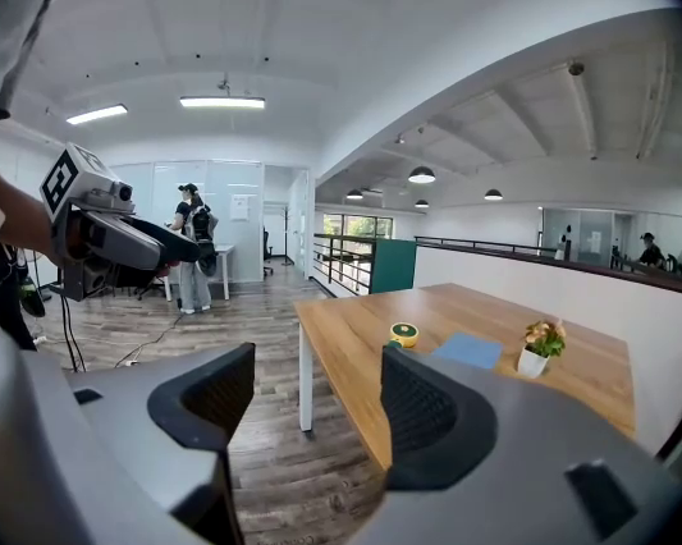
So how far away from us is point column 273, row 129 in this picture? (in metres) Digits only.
3.13
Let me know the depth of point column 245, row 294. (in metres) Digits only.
2.94
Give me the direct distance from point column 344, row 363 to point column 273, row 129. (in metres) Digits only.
4.31
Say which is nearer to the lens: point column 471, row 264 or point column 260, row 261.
point column 471, row 264
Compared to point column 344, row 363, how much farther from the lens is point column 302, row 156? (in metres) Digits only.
3.07
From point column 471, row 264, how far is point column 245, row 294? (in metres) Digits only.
3.03
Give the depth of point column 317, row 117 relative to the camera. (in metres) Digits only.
3.37
